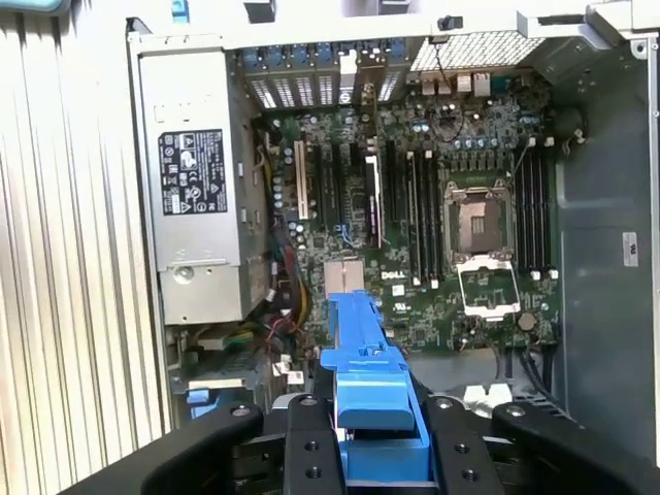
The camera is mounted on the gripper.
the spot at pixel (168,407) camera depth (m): 0.330
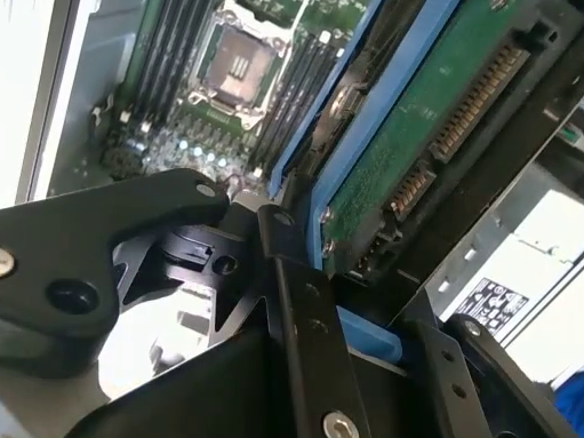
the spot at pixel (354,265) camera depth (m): 0.108
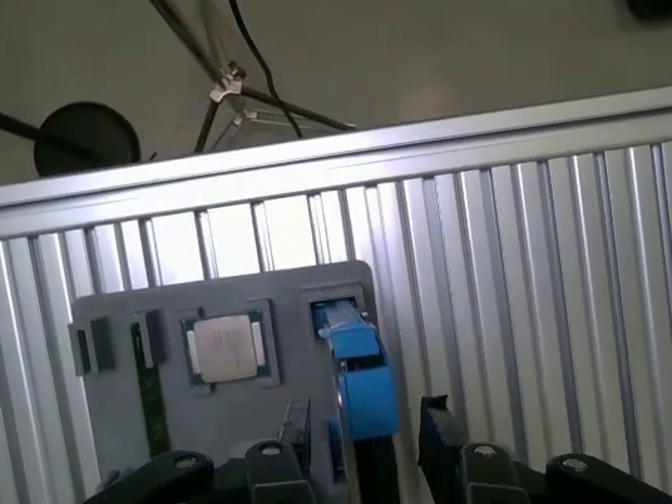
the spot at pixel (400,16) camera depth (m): 1.167
